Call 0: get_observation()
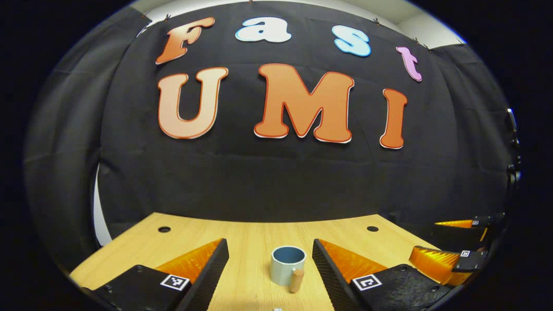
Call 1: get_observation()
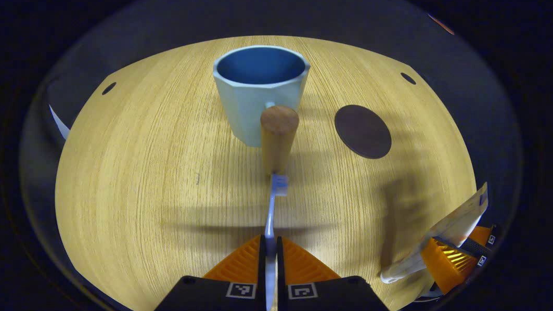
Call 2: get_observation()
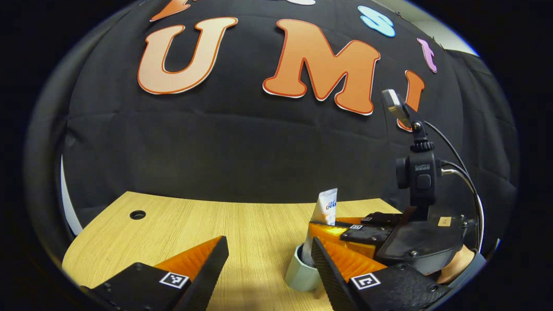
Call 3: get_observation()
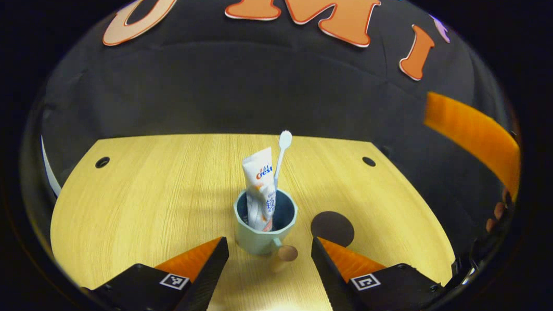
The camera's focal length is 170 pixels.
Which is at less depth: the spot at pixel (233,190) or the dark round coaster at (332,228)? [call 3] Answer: the dark round coaster at (332,228)
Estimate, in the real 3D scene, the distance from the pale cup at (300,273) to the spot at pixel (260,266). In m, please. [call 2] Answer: 0.11 m
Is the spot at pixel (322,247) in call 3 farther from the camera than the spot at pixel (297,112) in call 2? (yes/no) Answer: no
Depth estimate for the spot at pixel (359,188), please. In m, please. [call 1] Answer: 0.18 m
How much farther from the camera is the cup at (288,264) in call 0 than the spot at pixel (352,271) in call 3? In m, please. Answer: 0.20 m
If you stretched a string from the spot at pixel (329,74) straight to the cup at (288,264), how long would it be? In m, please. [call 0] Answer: 0.77 m
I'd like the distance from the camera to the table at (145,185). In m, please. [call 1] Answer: 0.16 m
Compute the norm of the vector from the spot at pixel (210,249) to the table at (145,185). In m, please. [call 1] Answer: 0.12 m
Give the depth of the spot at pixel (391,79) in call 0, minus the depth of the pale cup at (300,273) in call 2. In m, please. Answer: 0.45 m
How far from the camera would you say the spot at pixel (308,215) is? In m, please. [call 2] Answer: 0.49 m
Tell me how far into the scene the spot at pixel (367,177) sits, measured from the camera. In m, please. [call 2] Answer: 0.58 m
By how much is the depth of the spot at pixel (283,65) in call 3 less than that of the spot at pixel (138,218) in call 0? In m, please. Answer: 0.24 m
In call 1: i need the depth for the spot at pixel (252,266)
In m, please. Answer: 0.08 m
